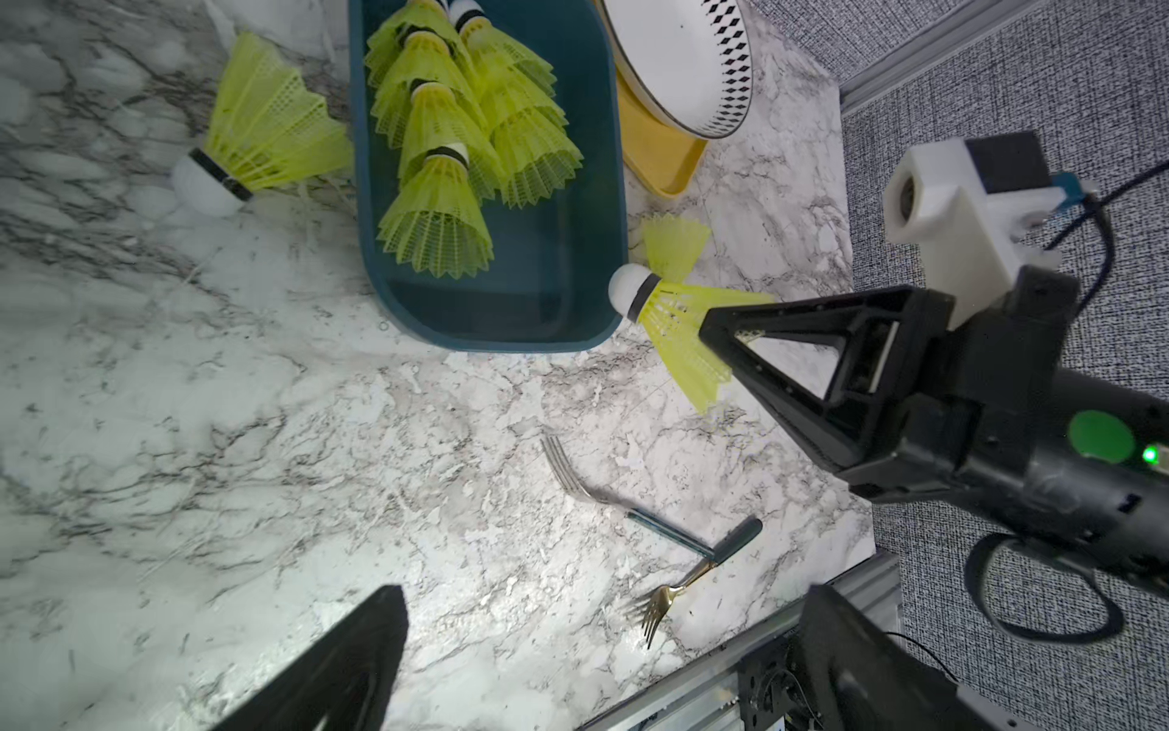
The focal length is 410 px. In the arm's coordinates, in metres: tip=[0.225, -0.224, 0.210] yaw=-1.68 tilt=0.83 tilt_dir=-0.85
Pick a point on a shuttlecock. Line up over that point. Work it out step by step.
Shuttlecock: at (274, 143)
Where the gripper would land: (404, 489)
Error right in the image ≈ -0.073 m
Error up in the image ≈ 0.165 m
Image right, in the arm's axes = (cos(yaw), sin(yaw)) = (cos(-1.68), sin(-1.68)) = (-0.109, -0.994)
Image up, in the arm's axes = (-sin(yaw), cos(yaw)) = (0.994, -0.109)
Move = error right × image right + error up × image up = -0.073 × (-0.109, -0.994) + 0.165 × (0.994, -0.109) = (0.172, 0.055) m
Target = tip + move = (0.225, -0.224) + (0.172, 0.055) = (0.397, -0.169) m
Length of the move = √(0.172² + 0.055²) = 0.181 m
Lined up to begin with (within 0.02 m)? 0.181 ≥ 0.02, so no
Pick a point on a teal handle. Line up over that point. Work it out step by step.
Teal handle: at (749, 529)
Where the gripper would land: (404, 489)
Error right in the image ≈ 0.338 m
Error up in the image ≈ -0.069 m
Image right, in the arm's axes = (cos(yaw), sin(yaw)) = (cos(-1.68), sin(-1.68)) = (-0.109, -0.994)
Image up, in the arm's axes = (-sin(yaw), cos(yaw)) = (0.994, -0.109)
Move = error right × image right + error up × image up = 0.338 × (-0.109, -0.994) + (-0.069) × (0.994, -0.109) = (-0.105, -0.328) m
Target = tip + move = (0.225, -0.224) + (-0.105, -0.328) = (0.120, -0.552) m
Length of the move = √((-0.105)² + (-0.328)²) = 0.344 m
Lined up to begin with (within 0.02 m)? 0.344 ≥ 0.02, so no
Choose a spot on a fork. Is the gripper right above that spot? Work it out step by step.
Fork: at (655, 602)
Where the gripper would land: (404, 489)
Error right in the image ≈ 0.206 m
Error up in the image ≈ -0.109 m
Image right, in the arm's axes = (cos(yaw), sin(yaw)) = (cos(-1.68), sin(-1.68)) = (-0.109, -0.994)
Image up, in the arm's axes = (-sin(yaw), cos(yaw)) = (0.994, -0.109)
Move = error right × image right + error up × image up = 0.206 × (-0.109, -0.994) + (-0.109) × (0.994, -0.109) = (-0.131, -0.193) m
Target = tip + move = (0.225, -0.224) + (-0.131, -0.193) = (0.094, -0.417) m
Length of the move = √((-0.131)² + (-0.193)²) = 0.233 m
Lined up (within 0.02 m)? 0.233 ≥ 0.02, so no
